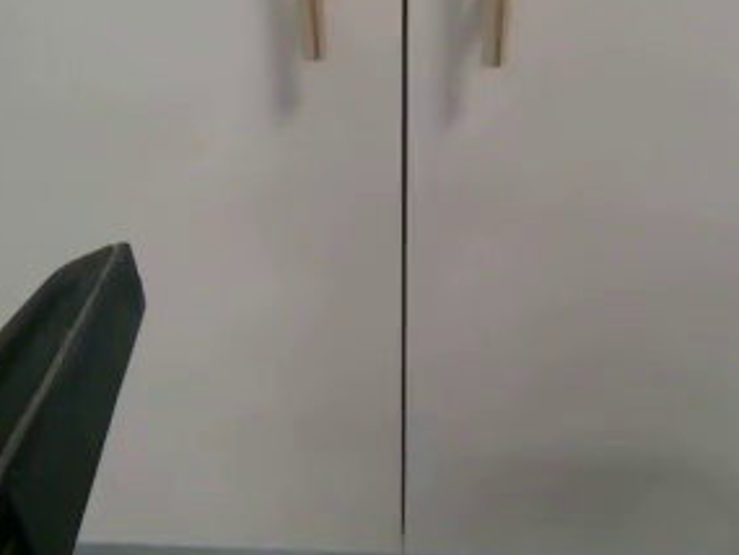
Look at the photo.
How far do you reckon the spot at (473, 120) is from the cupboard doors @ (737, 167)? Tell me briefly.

Roughly 0.140 metres.

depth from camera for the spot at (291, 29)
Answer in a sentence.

It's about 0.400 metres away.

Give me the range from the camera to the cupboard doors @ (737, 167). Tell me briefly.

0.434 metres.

